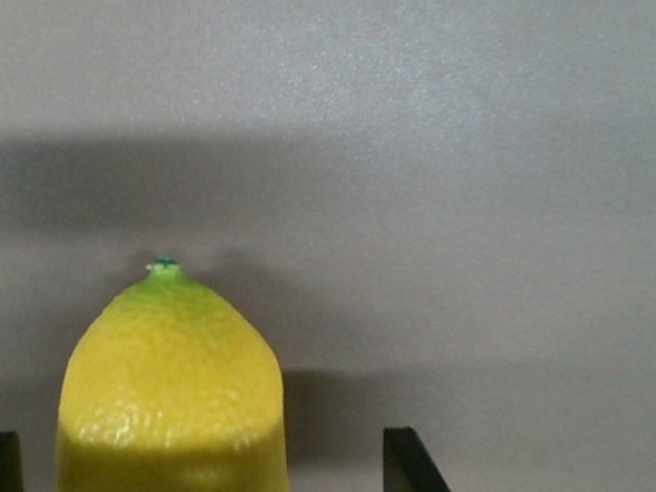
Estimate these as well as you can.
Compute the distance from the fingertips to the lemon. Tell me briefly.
Estimated at 3.1 cm.
